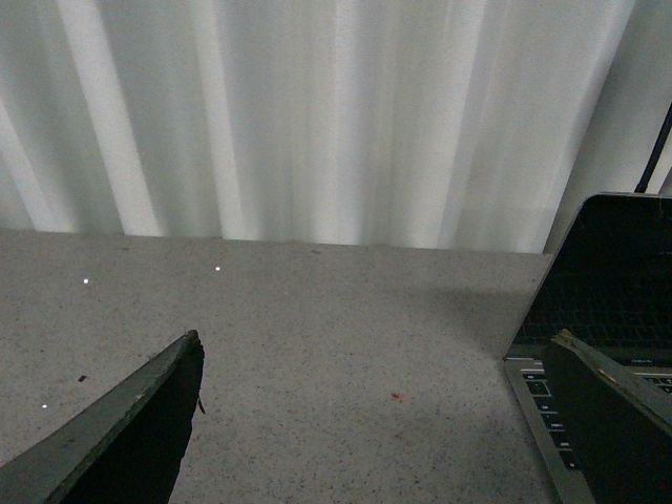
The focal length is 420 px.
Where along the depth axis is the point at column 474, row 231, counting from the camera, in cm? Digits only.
63.5
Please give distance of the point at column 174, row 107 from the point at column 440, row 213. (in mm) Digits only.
396
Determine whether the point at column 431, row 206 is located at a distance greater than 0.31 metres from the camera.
yes
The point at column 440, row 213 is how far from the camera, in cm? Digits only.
60.6
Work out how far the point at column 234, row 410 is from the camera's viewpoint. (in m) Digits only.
0.374
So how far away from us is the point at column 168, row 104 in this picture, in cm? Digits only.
56.0
